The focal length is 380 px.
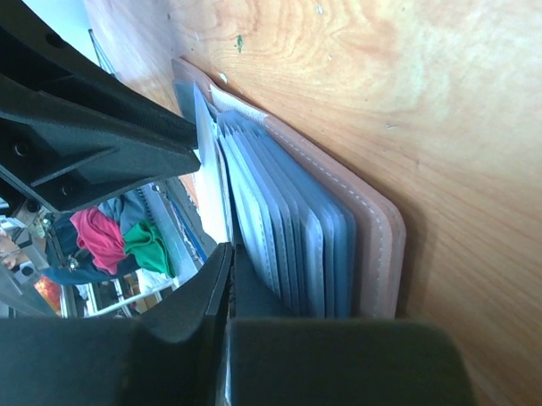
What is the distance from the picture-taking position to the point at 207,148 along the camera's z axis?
0.160 meters

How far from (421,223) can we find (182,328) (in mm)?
48

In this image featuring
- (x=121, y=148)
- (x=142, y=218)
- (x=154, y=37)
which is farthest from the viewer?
(x=142, y=218)

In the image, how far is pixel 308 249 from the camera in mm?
84

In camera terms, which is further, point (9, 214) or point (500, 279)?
point (9, 214)

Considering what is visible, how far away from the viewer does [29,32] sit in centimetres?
16.1

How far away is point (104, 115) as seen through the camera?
0.528 feet

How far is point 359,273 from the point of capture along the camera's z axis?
0.282 feet

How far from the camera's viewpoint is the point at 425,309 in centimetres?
8.1

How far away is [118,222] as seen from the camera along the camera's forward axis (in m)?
0.892

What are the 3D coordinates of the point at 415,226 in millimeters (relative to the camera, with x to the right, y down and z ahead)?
(28, 4, 75)

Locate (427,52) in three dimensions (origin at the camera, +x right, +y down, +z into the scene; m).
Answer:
(0.023, -0.023, 0.059)

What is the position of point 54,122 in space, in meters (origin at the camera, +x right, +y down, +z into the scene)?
(-0.088, -0.033, 0.150)

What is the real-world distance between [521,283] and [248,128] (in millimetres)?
83

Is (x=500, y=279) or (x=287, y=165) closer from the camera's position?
(x=500, y=279)

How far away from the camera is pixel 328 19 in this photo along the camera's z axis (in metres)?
0.077

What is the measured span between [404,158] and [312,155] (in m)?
0.027

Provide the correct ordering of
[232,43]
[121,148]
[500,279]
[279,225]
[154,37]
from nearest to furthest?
1. [500,279]
2. [279,225]
3. [232,43]
4. [121,148]
5. [154,37]

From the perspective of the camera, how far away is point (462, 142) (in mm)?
59

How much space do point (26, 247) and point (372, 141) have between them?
103.0 centimetres

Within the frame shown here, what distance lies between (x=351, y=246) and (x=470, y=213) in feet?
0.083

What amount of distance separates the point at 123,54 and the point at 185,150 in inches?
10.63

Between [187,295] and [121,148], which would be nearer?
[187,295]
